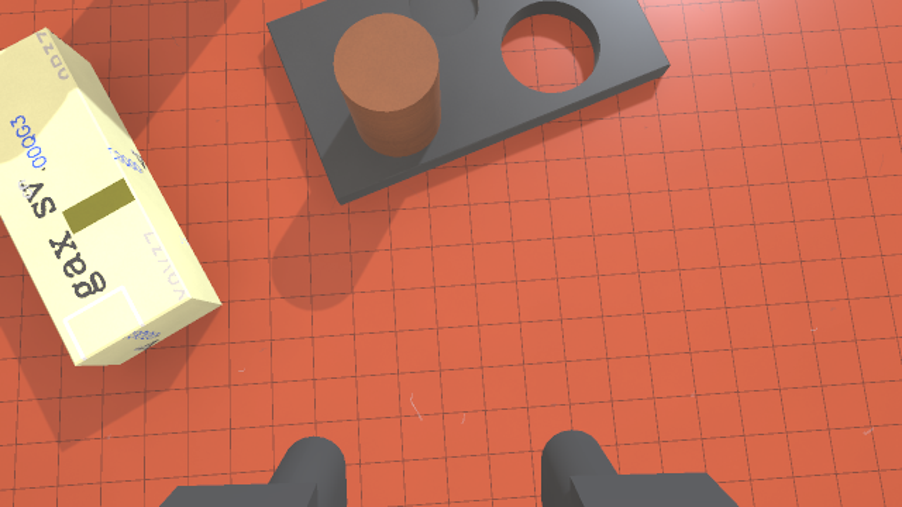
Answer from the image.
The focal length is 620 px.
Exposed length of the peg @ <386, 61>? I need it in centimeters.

4.6

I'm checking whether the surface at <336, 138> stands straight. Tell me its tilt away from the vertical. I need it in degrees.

90

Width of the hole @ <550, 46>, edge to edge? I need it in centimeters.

4.1

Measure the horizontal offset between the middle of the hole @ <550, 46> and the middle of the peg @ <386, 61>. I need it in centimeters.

6.9

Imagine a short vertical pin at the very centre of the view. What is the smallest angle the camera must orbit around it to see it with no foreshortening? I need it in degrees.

81

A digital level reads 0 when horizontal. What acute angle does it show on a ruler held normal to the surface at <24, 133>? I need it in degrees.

90

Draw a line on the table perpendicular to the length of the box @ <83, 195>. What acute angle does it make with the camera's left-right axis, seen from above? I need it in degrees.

31

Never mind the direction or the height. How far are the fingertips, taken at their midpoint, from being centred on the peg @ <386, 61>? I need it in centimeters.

12.2

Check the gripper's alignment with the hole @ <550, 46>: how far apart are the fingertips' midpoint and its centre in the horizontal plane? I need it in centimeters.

15.6

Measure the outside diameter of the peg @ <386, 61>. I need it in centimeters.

3.5

